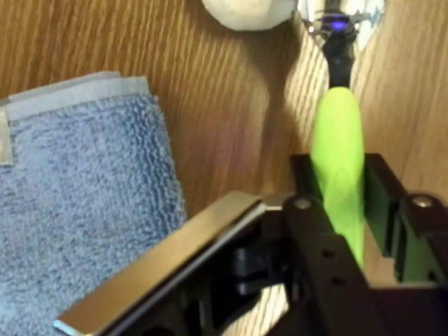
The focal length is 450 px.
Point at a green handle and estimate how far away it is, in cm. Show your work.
Position in the image: (336, 147)
Opposite edges: (317, 177), (363, 177)
Apparent span = 363 - 317 = 46 px
True span ≈ 1.6 cm
Distance from the camera = focal length * true span / apparent span = 450 * 1.6 / 46 = 15.7 cm
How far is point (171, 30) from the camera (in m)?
0.21
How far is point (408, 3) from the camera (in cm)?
22.4
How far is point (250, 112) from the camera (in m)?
0.22
